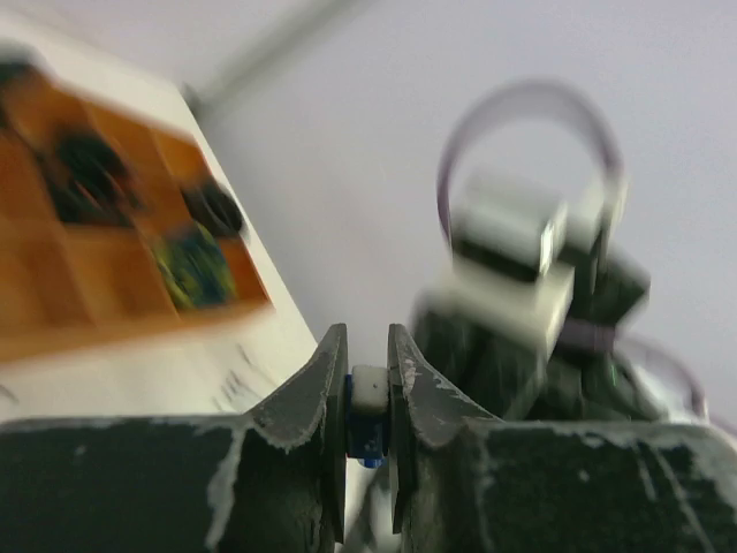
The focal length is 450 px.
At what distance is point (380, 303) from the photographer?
774 millimetres

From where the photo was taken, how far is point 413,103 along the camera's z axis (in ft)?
2.365

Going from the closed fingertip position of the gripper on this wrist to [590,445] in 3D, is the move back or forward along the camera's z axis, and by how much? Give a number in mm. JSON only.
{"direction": "back", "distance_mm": 116}

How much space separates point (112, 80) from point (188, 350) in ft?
1.285

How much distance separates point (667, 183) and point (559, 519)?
0.751 metres

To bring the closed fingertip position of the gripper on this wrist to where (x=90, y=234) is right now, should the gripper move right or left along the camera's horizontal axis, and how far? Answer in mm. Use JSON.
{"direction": "left", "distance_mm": 236}

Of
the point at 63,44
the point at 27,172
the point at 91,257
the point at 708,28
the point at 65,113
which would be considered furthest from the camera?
the point at 708,28

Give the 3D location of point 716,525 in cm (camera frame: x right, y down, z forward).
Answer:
(2.3, 1.7, 3.0)

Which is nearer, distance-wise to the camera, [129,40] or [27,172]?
[27,172]

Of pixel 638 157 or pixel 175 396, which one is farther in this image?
pixel 638 157

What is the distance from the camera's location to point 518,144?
689mm

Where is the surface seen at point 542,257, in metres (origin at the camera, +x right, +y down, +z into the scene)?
(0.067, -0.007, 0.181)

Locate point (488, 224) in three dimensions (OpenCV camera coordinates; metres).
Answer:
(0.045, -0.020, 0.179)

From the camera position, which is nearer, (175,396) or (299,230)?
(175,396)

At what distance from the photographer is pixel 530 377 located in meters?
0.187

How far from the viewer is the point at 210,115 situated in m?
0.809

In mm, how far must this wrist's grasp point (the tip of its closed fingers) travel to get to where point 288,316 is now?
567

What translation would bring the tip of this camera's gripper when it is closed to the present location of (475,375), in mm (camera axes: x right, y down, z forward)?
(45, 24, 44)

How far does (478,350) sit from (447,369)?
0.053 feet

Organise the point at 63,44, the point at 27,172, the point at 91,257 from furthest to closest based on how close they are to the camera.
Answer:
the point at 63,44 > the point at 91,257 > the point at 27,172

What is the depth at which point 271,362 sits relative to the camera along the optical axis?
1.960 feet

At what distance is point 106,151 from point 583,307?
0.411m

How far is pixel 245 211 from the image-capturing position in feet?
2.672

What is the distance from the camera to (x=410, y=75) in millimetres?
717

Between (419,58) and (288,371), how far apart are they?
1.713 ft

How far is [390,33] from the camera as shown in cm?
71.7

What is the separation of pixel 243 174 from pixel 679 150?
69.4 cm
